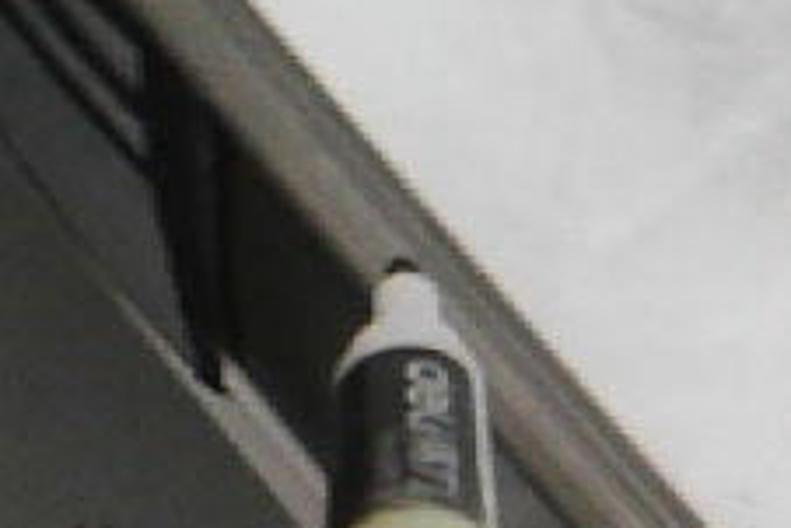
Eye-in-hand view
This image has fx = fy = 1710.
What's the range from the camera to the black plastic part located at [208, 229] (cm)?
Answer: ~59.6 cm
